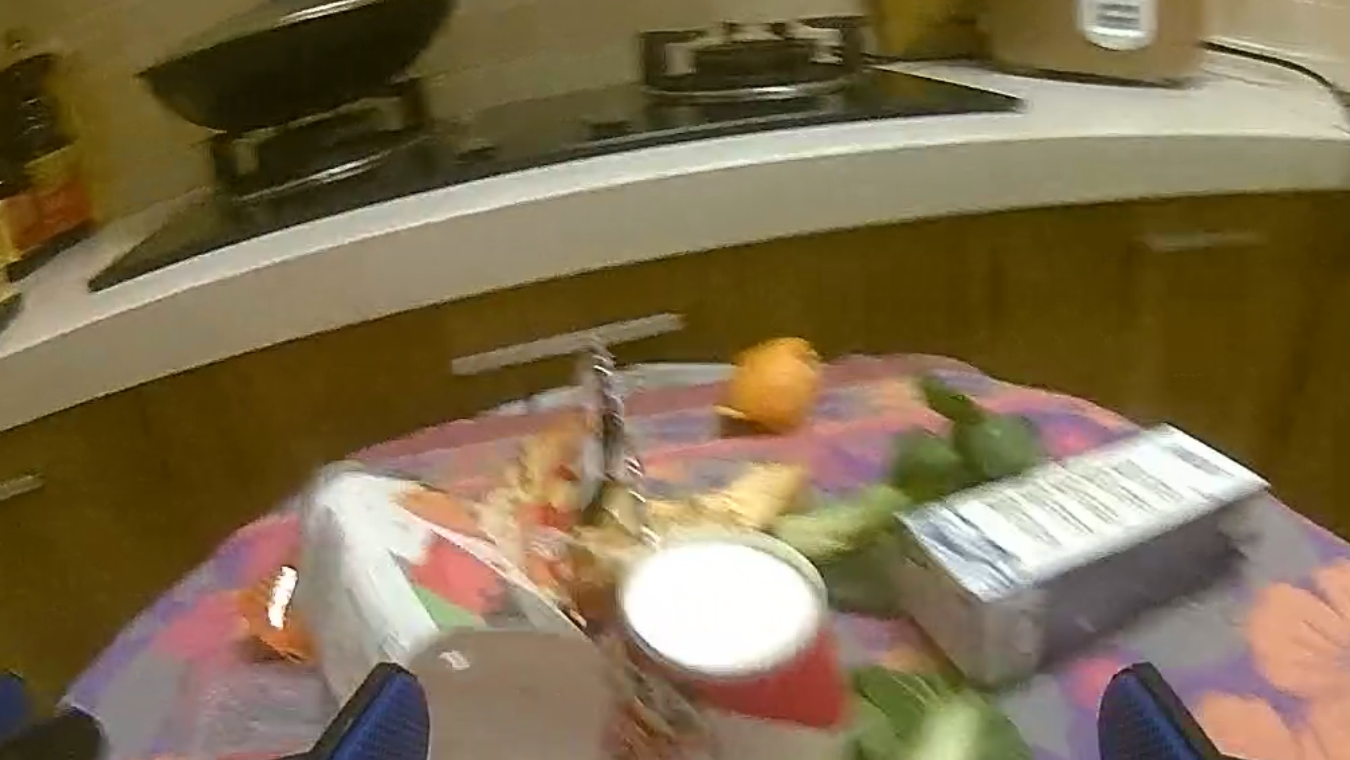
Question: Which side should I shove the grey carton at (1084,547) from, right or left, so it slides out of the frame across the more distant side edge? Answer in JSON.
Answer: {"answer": "right"}

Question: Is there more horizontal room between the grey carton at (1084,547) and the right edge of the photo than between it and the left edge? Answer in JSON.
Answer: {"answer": "no"}

